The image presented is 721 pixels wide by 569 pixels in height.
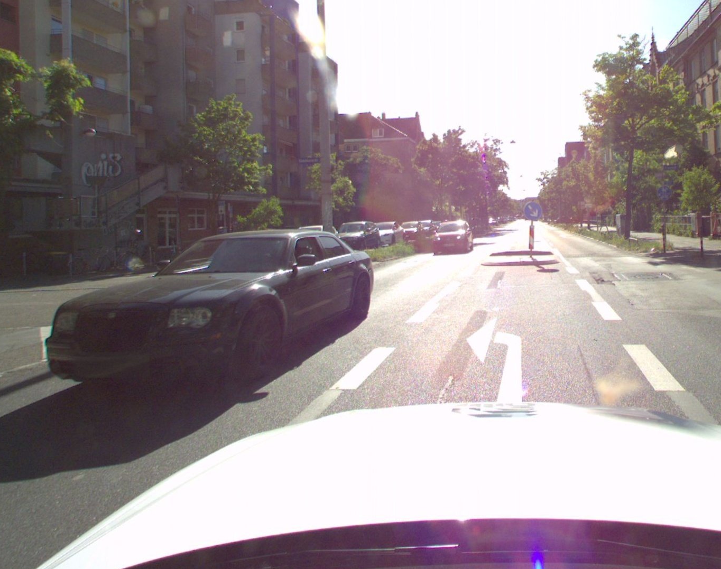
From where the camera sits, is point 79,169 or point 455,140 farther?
point 455,140

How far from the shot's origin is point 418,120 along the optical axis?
251 feet

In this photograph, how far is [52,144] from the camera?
79.9ft

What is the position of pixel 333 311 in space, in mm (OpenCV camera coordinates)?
(-282, 342, 7272)

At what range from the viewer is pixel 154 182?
27364 millimetres

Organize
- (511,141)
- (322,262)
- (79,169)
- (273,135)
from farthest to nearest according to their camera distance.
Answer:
(273,135), (511,141), (79,169), (322,262)

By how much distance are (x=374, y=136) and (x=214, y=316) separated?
7107 centimetres

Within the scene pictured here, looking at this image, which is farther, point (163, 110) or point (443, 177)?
point (163, 110)

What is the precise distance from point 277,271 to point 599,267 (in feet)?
33.1

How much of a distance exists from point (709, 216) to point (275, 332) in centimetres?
2713

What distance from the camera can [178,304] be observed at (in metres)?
5.50

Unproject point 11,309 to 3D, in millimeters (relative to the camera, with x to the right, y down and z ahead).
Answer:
(-7427, 401, 13892)

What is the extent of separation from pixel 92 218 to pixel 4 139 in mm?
4124

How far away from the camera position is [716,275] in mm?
10066

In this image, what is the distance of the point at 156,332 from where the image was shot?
18.6 feet

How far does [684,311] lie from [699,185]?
27117 millimetres

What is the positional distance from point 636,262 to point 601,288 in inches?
240

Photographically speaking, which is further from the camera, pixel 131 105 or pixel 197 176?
pixel 131 105

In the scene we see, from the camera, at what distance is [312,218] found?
58937mm

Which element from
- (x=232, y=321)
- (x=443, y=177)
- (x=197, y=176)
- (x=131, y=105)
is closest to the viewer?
(x=232, y=321)

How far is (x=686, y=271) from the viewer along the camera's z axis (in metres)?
11.0

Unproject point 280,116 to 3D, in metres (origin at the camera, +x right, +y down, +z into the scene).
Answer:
(-7.38, -16.25, 51.71)

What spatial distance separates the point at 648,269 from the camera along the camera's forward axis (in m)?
11.9
